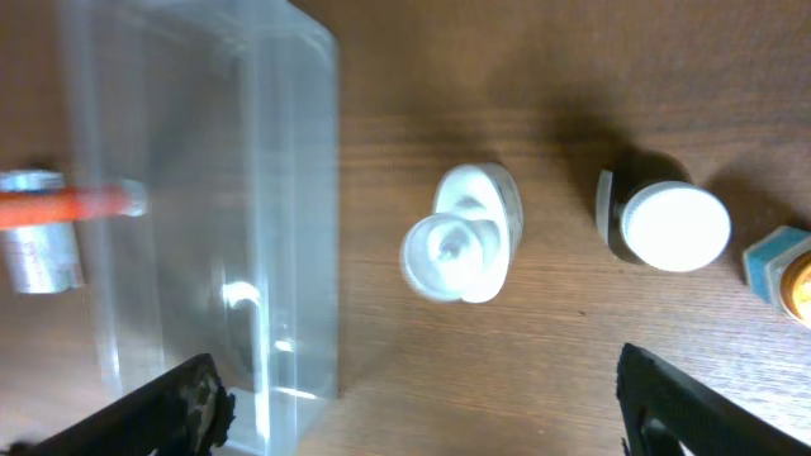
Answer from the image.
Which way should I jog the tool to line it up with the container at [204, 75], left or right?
left
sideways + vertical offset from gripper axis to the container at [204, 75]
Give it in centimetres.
left 16.2; up 4.5
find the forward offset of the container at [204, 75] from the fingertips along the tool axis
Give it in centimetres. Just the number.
28.0
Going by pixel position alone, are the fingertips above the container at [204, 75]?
no
